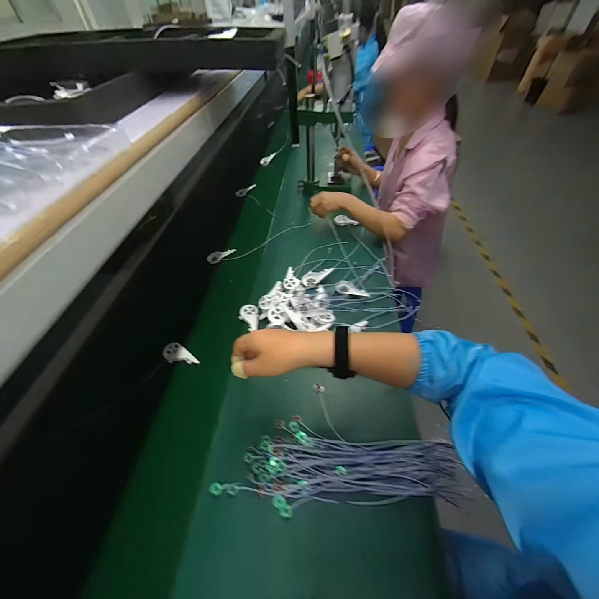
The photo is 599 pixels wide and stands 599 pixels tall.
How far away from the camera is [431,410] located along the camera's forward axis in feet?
1.628

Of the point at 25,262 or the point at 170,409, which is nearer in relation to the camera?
the point at 25,262

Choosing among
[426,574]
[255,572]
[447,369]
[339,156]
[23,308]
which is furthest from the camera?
[339,156]

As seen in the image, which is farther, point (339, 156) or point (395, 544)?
point (339, 156)

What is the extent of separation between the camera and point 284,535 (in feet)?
1.598

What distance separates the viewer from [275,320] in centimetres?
62.5

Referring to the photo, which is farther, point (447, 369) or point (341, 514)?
point (341, 514)

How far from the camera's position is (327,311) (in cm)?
63.7

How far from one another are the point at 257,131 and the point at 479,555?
6.214 feet

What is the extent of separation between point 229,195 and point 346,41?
2.475 ft

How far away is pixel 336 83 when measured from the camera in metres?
0.805

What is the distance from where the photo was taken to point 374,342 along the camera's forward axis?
1.225 ft

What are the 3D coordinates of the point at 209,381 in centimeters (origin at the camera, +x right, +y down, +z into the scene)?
(-20.2, 18.5, 59.3)

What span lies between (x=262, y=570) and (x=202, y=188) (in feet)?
4.510

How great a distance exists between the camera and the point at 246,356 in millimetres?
422

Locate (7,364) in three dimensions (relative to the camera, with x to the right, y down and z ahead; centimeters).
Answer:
(-18.9, 4.2, 17.0)

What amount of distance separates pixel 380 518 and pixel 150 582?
38.4 cm

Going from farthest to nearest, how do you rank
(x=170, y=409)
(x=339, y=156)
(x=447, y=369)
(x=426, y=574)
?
1. (x=339, y=156)
2. (x=170, y=409)
3. (x=426, y=574)
4. (x=447, y=369)

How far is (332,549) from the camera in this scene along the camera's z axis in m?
0.461

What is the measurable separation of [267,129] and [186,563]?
6.209ft

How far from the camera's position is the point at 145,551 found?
443mm

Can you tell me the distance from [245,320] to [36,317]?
491 mm

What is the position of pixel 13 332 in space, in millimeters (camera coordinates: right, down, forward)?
(-188, 22, 173)
